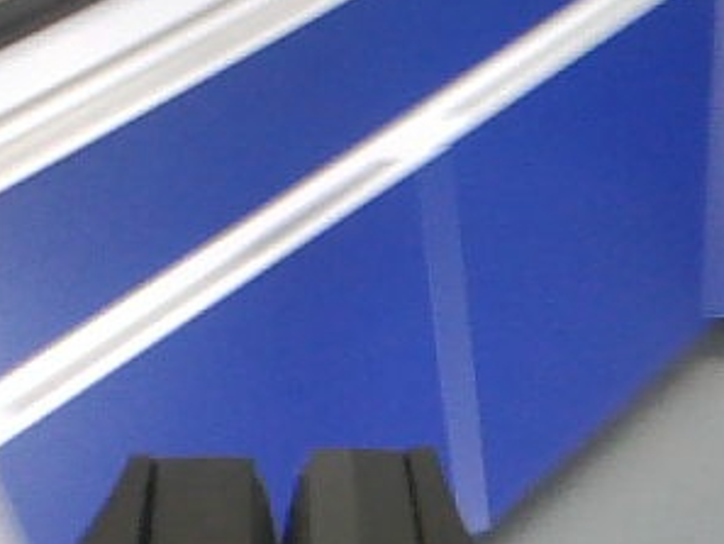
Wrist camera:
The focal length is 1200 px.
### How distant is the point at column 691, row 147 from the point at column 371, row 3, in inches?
17.6 inches

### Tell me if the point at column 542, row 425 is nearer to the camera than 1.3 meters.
Yes

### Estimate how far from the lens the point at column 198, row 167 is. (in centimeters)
About 66.3 centimeters.

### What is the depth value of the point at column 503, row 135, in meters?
About 0.850 meters from the camera.

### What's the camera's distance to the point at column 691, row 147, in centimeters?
About 107.0 centimeters from the camera.

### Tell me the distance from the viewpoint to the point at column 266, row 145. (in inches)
27.2 inches, roughly.

